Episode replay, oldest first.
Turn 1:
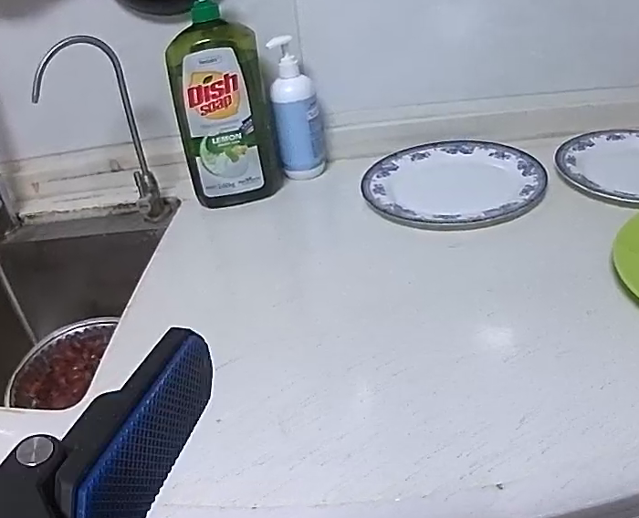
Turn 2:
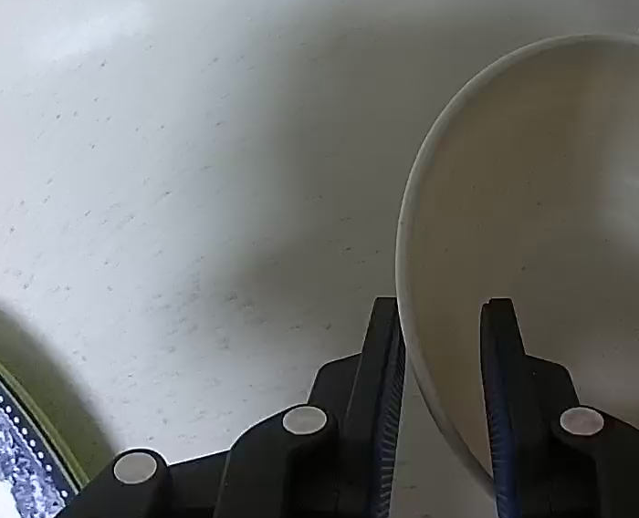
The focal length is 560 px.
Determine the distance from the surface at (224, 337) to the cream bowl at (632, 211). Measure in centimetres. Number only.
13.5
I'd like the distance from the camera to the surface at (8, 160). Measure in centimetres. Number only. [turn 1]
81.5
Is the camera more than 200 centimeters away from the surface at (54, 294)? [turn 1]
No
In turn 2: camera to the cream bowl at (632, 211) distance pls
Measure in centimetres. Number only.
14.9
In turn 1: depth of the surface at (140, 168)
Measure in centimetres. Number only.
70.7
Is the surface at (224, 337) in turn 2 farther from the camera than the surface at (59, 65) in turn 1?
No
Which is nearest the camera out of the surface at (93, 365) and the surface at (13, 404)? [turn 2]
surface at (13, 404)
